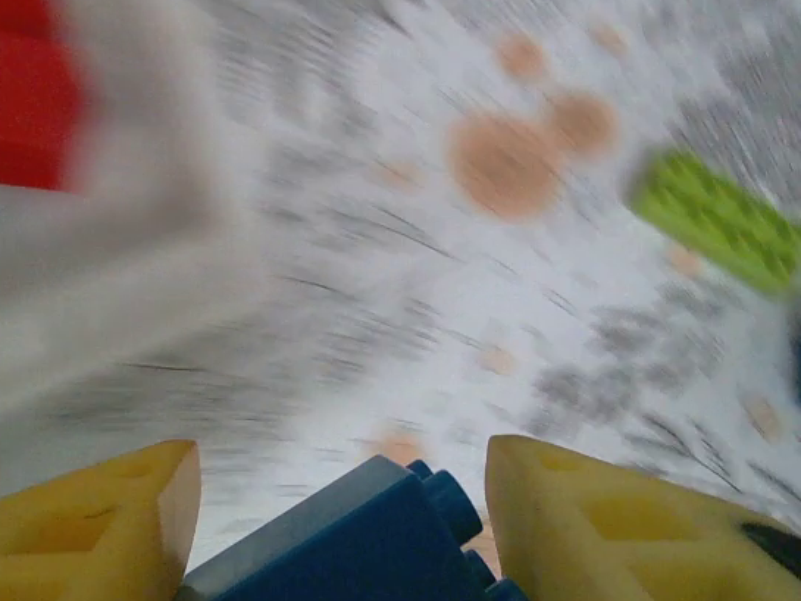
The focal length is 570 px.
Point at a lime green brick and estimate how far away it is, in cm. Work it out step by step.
Position in the image: (688, 202)
Opposite edges: (702, 254), (744, 190)
Size in the image = sqrt((744 - 702)**2 + (254 - 190)**2) = 77 px
True size ~ 3.1 cm
Distance from the camera = focal length * true size / size in the image = 570 * 3.1 / 77 = 22.9 cm
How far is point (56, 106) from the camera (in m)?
0.178
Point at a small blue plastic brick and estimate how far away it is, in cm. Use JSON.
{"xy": [375, 542], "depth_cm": 6.8}
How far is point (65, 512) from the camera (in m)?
0.071
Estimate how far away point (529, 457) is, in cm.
8.0
